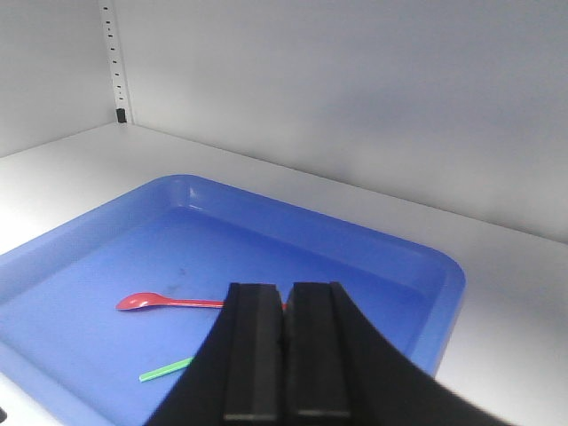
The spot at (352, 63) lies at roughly 19.4 in from the camera.
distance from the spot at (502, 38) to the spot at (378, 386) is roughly 16.4 in
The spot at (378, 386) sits 2.9 in from the camera.
